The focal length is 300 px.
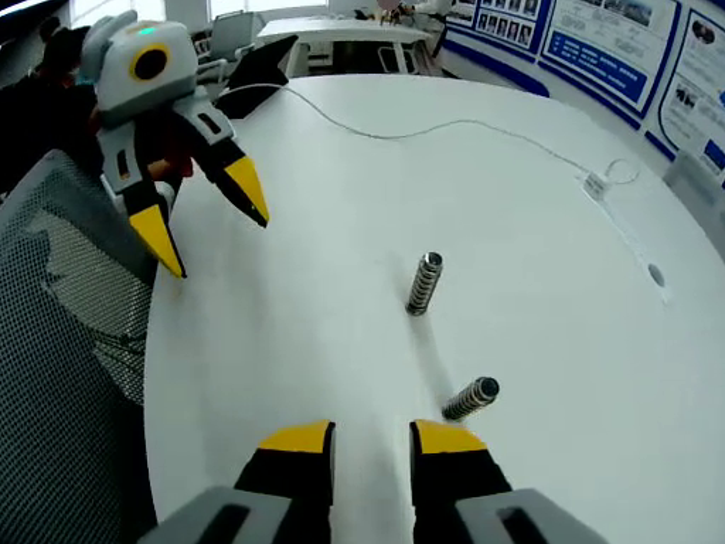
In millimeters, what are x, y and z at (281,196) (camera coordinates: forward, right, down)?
(306, -88, -81)

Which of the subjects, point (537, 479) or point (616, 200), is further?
point (616, 200)

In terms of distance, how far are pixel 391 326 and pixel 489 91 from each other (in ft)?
2.45

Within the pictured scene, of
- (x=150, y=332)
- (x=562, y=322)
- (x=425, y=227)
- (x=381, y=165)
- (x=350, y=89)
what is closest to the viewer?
(x=150, y=332)

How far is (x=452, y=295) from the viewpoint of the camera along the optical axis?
236mm

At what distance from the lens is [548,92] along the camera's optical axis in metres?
1.94

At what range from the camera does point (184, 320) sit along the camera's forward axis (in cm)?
21.0

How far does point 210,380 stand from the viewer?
0.600ft

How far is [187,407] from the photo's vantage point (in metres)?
0.17

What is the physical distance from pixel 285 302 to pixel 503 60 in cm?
346.8

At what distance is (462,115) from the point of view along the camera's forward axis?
19.20 inches

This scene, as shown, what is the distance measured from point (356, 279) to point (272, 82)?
1.797 feet

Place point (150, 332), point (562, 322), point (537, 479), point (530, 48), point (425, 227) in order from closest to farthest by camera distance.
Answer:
point (537, 479), point (150, 332), point (562, 322), point (425, 227), point (530, 48)

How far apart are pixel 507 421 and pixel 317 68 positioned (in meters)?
3.95

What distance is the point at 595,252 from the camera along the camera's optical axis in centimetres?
28.4

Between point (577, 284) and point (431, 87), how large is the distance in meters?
0.57

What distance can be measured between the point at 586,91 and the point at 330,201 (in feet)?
8.44

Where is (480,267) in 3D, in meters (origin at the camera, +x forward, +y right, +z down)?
(0.257, 0.107, -0.005)

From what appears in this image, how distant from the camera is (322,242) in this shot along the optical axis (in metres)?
0.27

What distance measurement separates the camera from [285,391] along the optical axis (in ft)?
0.60

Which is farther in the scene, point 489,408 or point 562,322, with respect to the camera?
point 562,322

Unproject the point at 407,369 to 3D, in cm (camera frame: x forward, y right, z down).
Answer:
(19.7, 3.0, 6.7)

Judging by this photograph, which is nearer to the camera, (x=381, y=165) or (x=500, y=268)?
(x=500, y=268)
